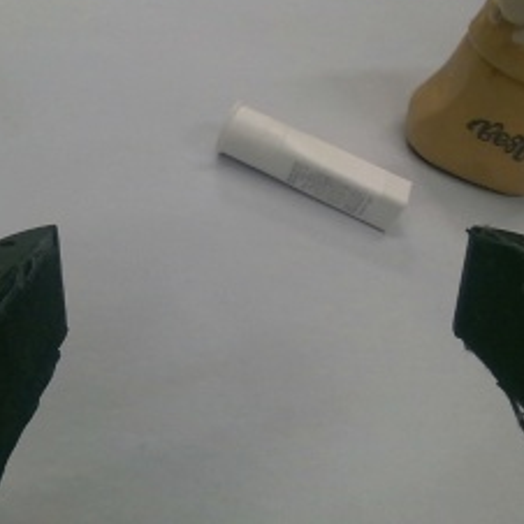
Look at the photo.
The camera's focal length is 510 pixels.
The white tube has a width of 0.03 m.
In camera coordinates, the white tube has a depth of 0.23 m.
Along its longest axis, the white tube measures 0.09 m.
